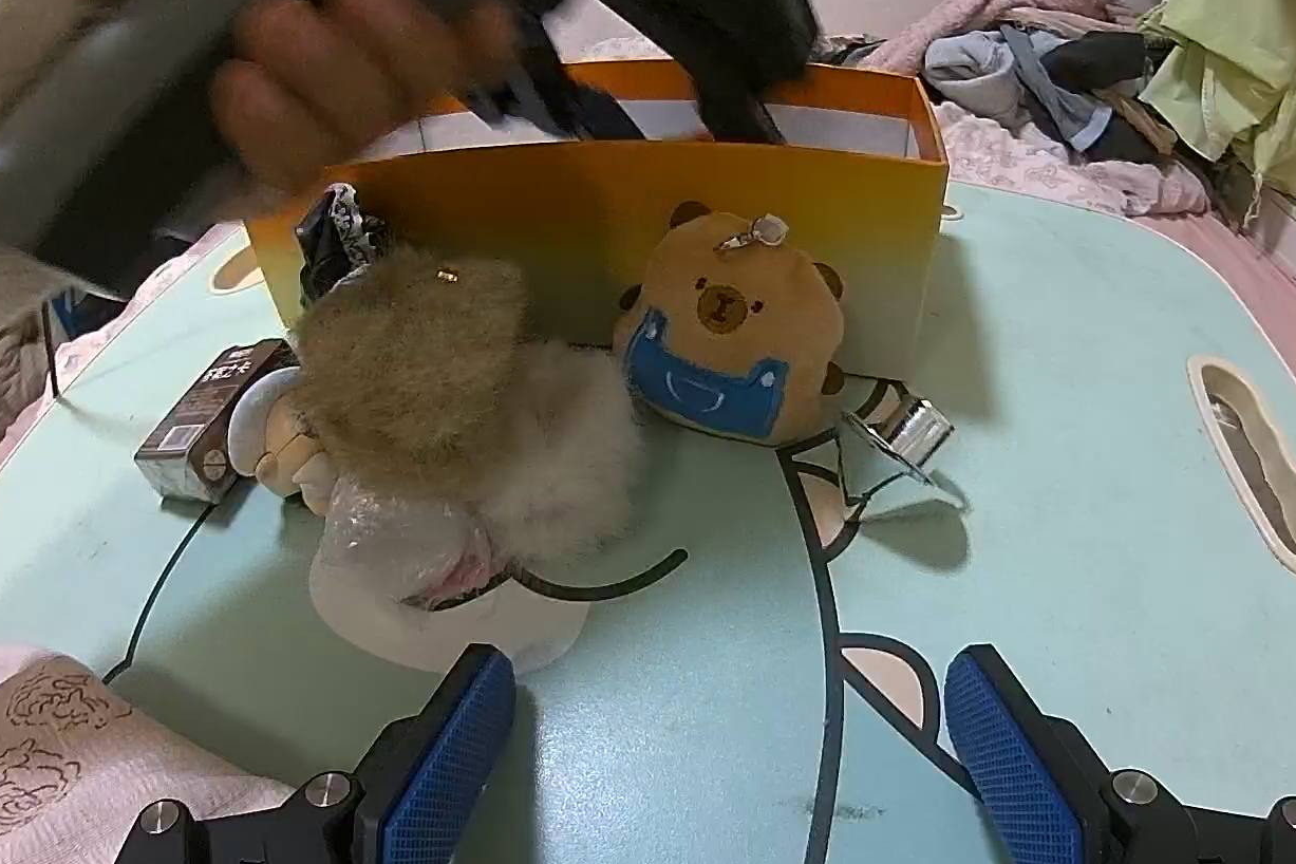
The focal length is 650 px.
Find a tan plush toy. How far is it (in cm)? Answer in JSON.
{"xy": [727, 336], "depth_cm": 13.8}
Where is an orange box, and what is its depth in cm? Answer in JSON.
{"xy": [856, 179], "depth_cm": 13.4}
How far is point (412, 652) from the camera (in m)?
0.122
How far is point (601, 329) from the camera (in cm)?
18.2
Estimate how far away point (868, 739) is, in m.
0.110
